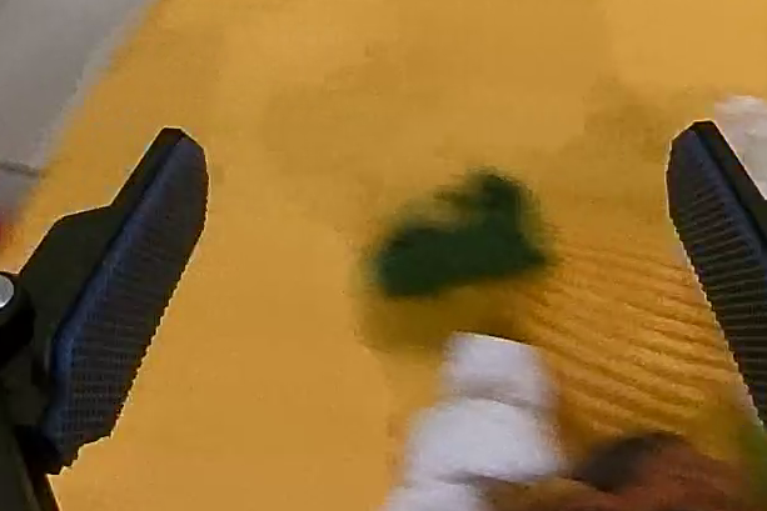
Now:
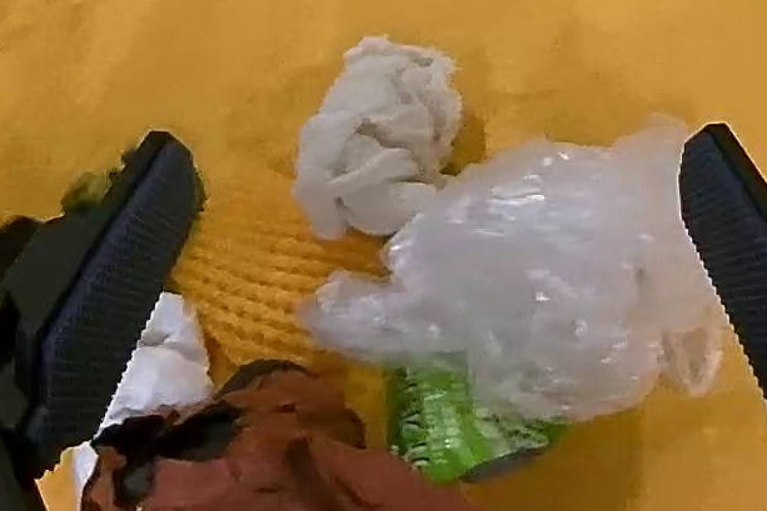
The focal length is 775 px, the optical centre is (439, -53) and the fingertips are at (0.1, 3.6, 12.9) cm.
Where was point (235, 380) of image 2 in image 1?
[619, 451]
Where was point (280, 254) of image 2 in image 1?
[658, 316]
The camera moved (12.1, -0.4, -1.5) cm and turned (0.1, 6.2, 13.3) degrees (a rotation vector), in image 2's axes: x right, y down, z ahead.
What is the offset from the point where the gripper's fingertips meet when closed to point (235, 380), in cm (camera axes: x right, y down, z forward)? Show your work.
In image 1: (619, 451)
Lens distortion: too large to triangulate
Depth by eye ≈ 19.7 cm
Right of the camera ≈ -6.0 cm
Down from the camera ≈ 12.8 cm
From the fingertips = (right, down, depth) − fingertips = (-6.0, 12.8, 19.7) − (0.1, 3.6, 12.9) = (-6.1, 9.2, 6.8) cm
Would closing now pinch that exact spot? no
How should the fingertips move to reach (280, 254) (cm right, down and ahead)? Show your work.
In image 1: (658, 316)
Lens distortion: too large to triangulate
Depth by eye ≈ 23.5 cm
Right of the camera ≈ -5.2 cm
Down from the camera ≈ 10.0 cm
From the fingertips = (right, down, depth) − fingertips = (-5.2, 10.0, 23.5) − (0.1, 3.6, 12.9) = (-5.3, 6.4, 10.6) cm
Would closing now pinch that exact spot? no
